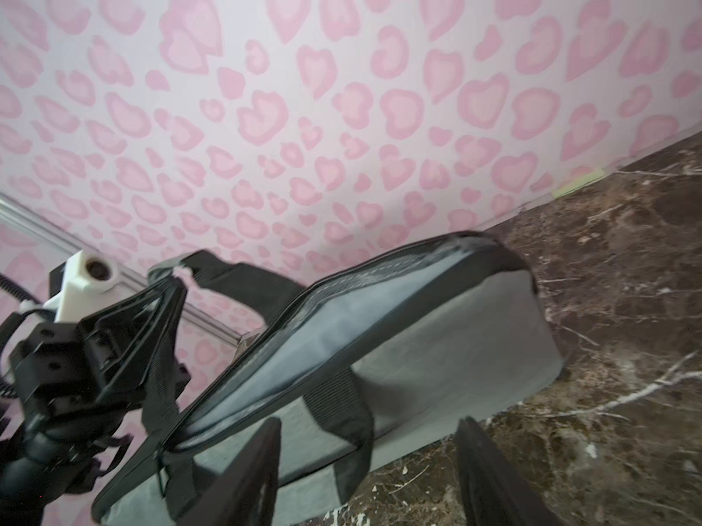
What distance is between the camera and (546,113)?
42.6 cm

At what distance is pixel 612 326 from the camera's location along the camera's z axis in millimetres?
326

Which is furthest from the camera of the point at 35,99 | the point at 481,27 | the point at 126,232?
the point at 126,232

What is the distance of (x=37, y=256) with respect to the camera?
2.318ft

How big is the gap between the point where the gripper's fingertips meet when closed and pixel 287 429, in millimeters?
109

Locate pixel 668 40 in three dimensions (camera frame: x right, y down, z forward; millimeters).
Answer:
(399, -260, 348)

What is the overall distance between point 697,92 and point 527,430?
48.4cm

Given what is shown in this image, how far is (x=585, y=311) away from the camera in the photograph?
352 millimetres

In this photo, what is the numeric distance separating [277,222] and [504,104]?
0.465 meters

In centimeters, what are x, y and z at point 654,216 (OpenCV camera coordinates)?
(39.3, -5.6, 36.0)

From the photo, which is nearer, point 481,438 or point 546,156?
point 481,438

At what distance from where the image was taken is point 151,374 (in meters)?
0.236

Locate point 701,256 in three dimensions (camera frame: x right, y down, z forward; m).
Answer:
(0.391, -0.007, 0.307)

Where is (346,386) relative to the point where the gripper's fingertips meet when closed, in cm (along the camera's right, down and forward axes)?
(-0.8, 1.5, 7.3)

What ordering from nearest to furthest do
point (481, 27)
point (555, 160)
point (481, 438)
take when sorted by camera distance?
point (481, 438) → point (481, 27) → point (555, 160)

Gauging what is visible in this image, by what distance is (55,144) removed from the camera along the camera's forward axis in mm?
586

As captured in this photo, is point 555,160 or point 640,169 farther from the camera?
point 555,160

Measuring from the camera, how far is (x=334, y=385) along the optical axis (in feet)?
0.553

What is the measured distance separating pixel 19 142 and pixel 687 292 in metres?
1.058

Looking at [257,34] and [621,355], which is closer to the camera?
[621,355]

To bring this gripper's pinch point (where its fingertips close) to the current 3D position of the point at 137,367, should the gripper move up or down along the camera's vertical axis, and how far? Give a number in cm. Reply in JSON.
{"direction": "down", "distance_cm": 2.2}

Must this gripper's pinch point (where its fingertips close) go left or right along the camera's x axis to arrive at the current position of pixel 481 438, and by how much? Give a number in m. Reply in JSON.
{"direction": "right", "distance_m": 0.030}

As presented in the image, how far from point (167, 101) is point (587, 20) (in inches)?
24.20

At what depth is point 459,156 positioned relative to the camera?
1.603ft

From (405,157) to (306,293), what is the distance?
385 mm

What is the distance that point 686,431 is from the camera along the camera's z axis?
9.77 inches

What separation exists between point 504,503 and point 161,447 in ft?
0.831
